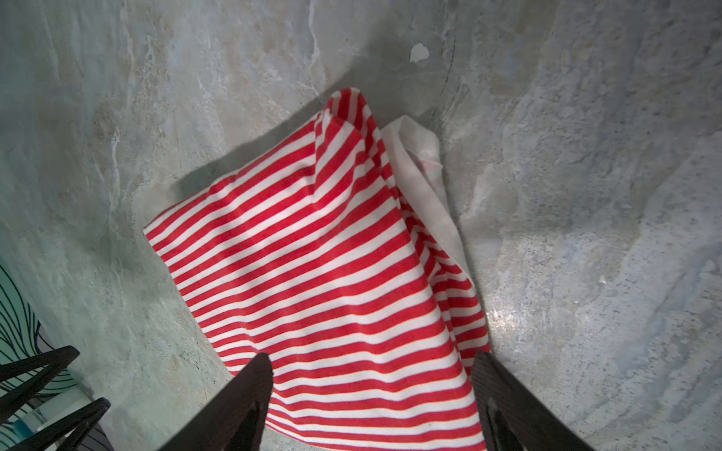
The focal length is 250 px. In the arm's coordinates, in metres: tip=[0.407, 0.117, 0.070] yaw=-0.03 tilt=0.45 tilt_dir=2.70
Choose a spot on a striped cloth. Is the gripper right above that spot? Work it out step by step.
Striped cloth: pixel (314, 274)
Where the gripper would land: (390, 320)
Error right in the image ≈ -0.047 m
Error up in the image ≈ 0.009 m
Image right, in the arm's axes = (cos(yaw), sin(yaw)) = (cos(-0.03), sin(-0.03)) = (1.000, -0.030)
Image up, in the arm's axes = (-sin(yaw), cos(yaw)) = (0.030, 1.000)
Move = error right × image right + error up × image up = -0.047 × (1.000, -0.030) + 0.009 × (0.030, 1.000) = (-0.047, 0.010) m
Target = tip + move = (0.407, 0.117) + (-0.047, 0.010) = (0.360, 0.127) m
Distance to move = √((-0.047)² + 0.010²) = 0.048 m
Lined up (within 0.02 m)? 0.048 ≥ 0.02, so no
